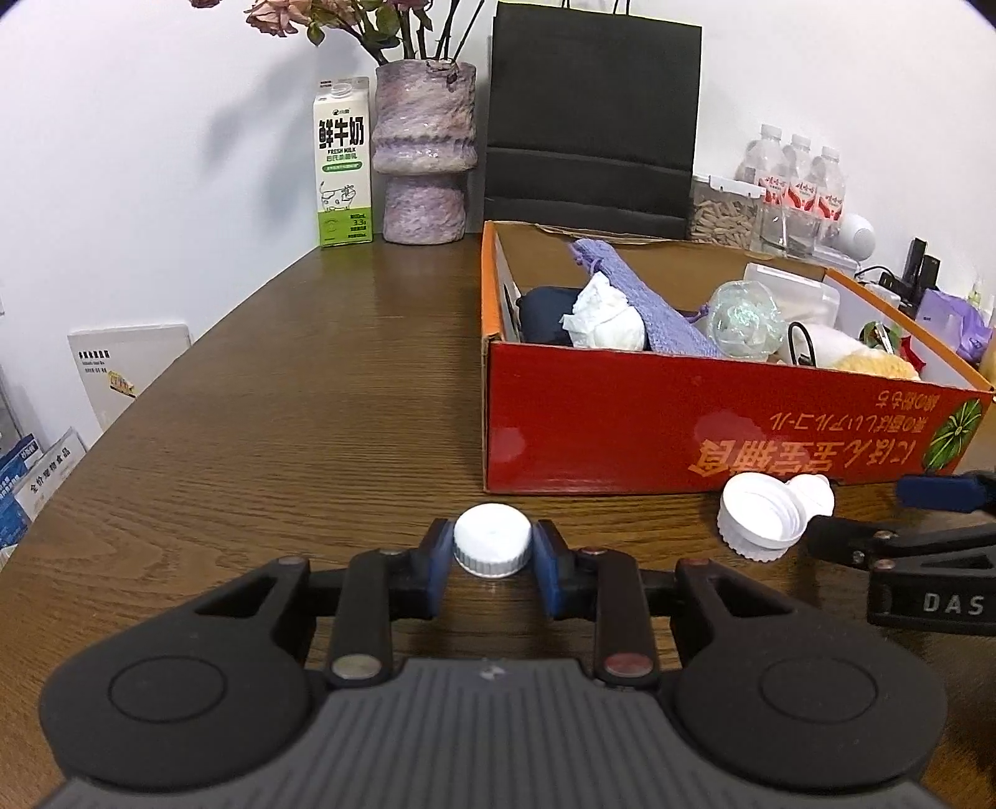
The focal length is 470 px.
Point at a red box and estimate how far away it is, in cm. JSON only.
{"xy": [623, 424], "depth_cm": 17.2}
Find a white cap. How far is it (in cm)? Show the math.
Pixel: (492, 539)
Edges: (493, 503), (493, 579)
Apparent span = 579 - 503 = 76 px
Actual span ≈ 2.7 cm
Distance = focal length × actual span / apparent span = 470 × 2.7 / 76 = 16.7 cm
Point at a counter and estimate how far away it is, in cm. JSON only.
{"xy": [281, 405], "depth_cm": 25.3}
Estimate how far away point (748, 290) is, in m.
0.270
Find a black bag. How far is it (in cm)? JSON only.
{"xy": [592, 112], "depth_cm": 46.2}
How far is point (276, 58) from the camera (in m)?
0.493
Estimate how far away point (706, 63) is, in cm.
48.0
